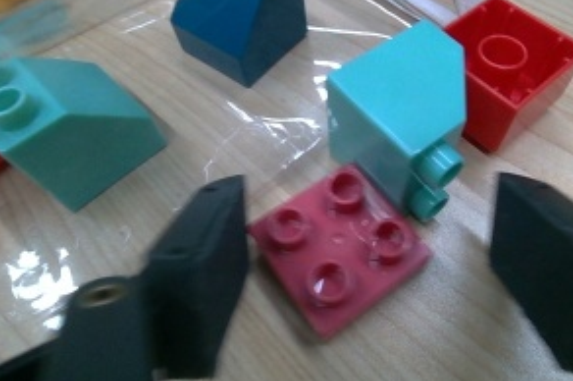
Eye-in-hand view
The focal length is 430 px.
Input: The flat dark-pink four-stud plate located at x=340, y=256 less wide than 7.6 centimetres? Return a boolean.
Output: True
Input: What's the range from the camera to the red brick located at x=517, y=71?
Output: About 10.9 centimetres
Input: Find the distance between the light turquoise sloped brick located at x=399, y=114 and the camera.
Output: About 9.0 centimetres
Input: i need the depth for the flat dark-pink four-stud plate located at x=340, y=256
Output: About 9.6 centimetres
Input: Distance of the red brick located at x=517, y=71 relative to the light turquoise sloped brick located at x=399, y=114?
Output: About 4.1 centimetres
